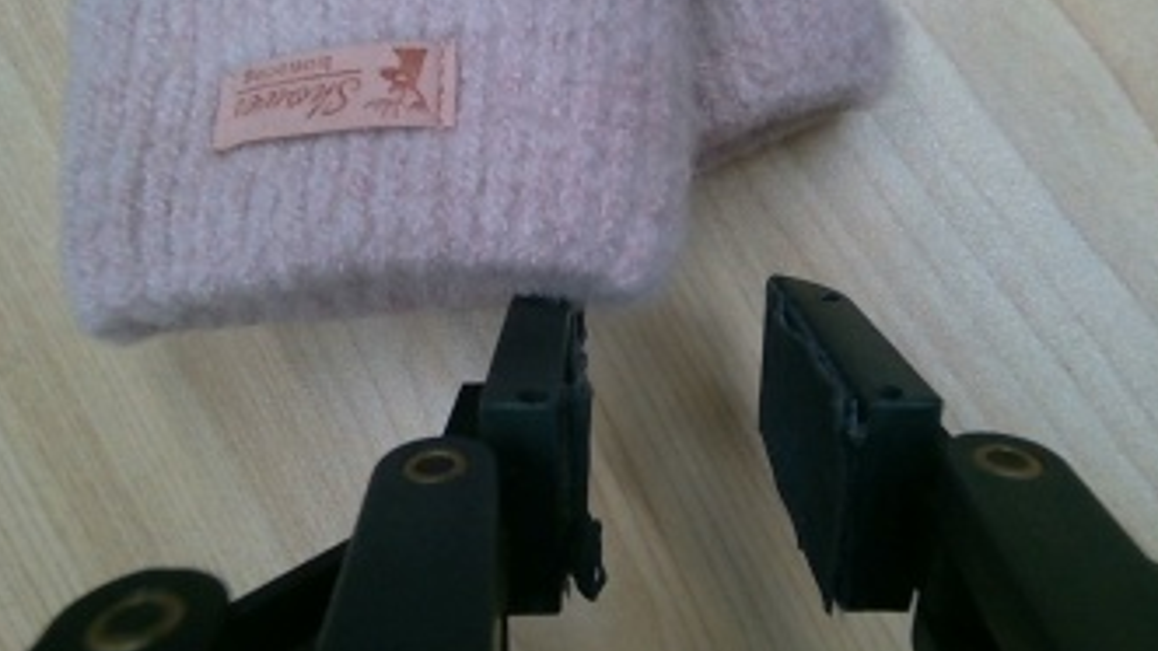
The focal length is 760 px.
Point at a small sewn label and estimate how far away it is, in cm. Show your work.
Position in the image: (365, 85)
Edges: (221, 103), (458, 81)
Apparent size = sqrt((458 - 221)^2 + (103 - 81)^2) = 238 px
Physical size ≈ 2.8 cm
Depth = focal length * physical size / apparent size = 760 * 2.8 / 238 = 8.9 cm
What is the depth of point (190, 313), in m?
0.089
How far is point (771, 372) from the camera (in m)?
0.093
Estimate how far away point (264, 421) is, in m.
0.121
